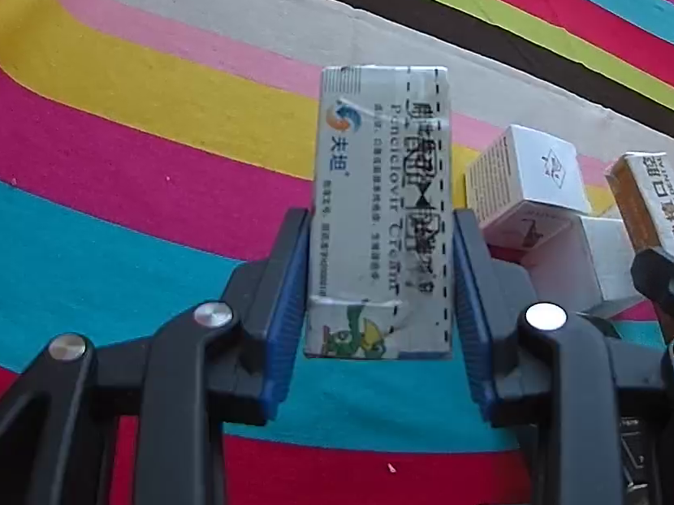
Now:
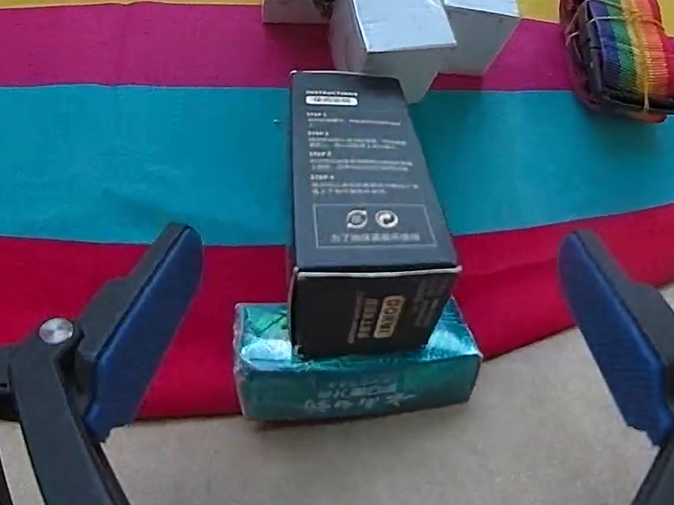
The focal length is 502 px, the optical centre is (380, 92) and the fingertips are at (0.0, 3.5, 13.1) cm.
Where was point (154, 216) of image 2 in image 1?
[381, 425]
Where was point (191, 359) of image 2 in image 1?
out of view
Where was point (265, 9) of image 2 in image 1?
[488, 231]
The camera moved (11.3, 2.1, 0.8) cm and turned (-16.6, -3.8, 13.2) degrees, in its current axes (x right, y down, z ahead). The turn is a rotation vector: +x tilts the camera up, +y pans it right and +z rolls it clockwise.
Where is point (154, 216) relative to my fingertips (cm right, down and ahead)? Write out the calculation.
Match in image 1: (381, 425)
Lens distortion: too large to triangulate
Depth by eye ≈ 16.3 cm
Right of the camera ≈ -8.1 cm
Down from the camera ≈ 4.4 cm
Offset = (right, down, depth) − fingertips = (-8.1, 4.4, 16.3) − (0.0, 3.5, 13.1) = (-8.1, 0.9, 3.2) cm
Between the fingers? no
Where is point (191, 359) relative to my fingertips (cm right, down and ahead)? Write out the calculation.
Match in image 1: out of view, so can't triangulate
Depth by eye ≈ 14.0 cm
Right of the camera ≈ -6.3 cm
Down from the camera ≈ 8.8 cm
Offset = (right, down, depth) − fingertips = (-6.3, 8.8, 14.0) − (0.0, 3.5, 13.1) = (-6.3, 5.3, 0.9) cm
Between the fingers? no
